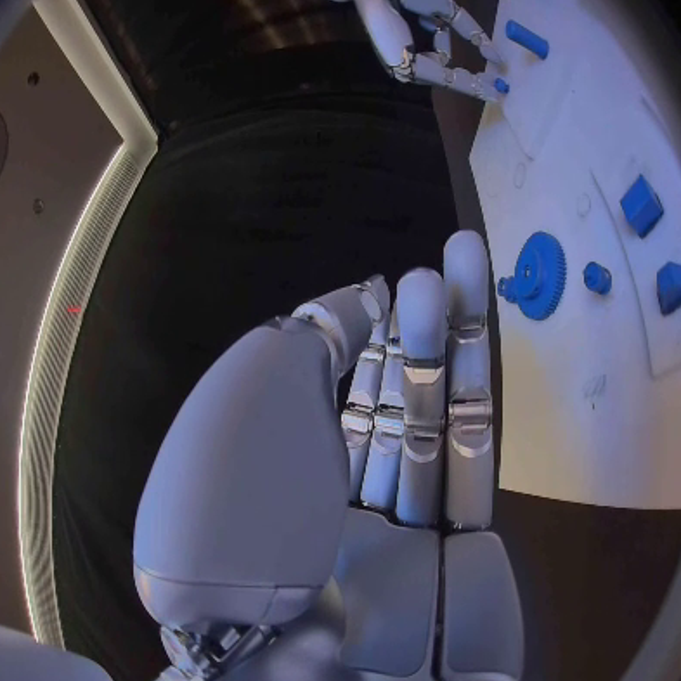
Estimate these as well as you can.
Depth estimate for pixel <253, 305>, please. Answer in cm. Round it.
~65 cm

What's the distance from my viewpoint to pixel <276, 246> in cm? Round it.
~69 cm

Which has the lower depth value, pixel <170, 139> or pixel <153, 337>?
pixel <153, 337>

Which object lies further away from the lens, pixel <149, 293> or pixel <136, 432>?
pixel <149, 293>

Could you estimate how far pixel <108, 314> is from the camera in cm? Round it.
~68 cm

